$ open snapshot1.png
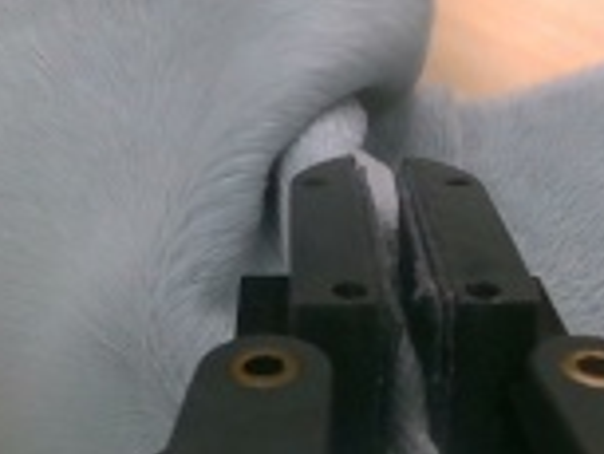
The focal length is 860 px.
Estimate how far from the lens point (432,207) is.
4.0 in
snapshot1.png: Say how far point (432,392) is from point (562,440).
0.9 in
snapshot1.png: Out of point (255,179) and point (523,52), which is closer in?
point (255,179)
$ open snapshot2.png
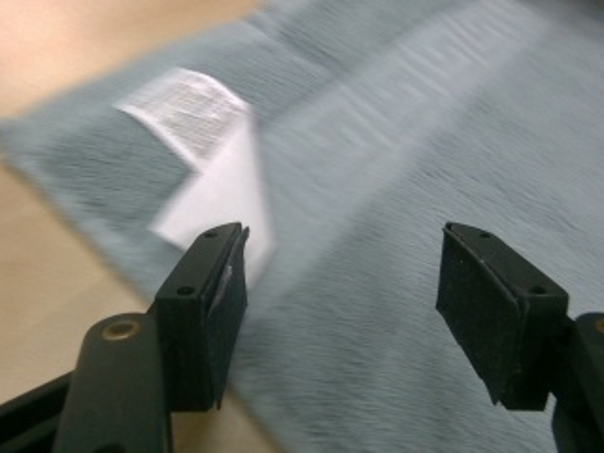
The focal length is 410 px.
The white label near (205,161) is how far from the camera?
4.9 in
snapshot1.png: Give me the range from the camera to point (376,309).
3.2 in
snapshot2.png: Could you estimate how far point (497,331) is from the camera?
2.8 in
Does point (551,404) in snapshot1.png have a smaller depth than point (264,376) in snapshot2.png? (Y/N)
Y
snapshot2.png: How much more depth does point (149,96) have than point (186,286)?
2.8 in
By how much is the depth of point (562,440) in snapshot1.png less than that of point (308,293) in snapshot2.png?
1.5 in
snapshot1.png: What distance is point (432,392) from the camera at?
3.5 in
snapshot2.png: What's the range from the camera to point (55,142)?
5.0 in
